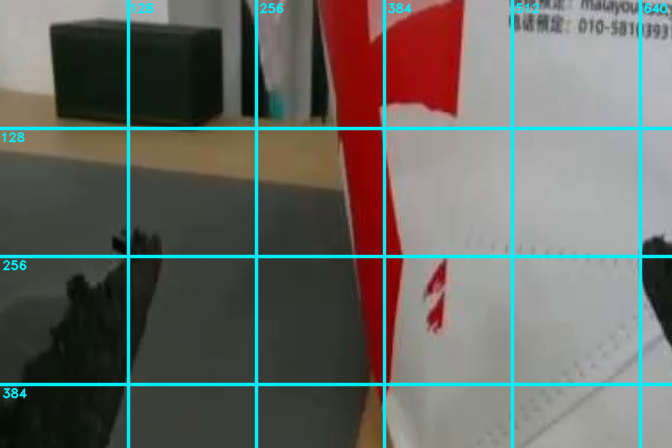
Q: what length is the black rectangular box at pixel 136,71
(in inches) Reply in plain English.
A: 9.0 inches.
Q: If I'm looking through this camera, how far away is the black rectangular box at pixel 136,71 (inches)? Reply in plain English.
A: 30.3 inches or so.
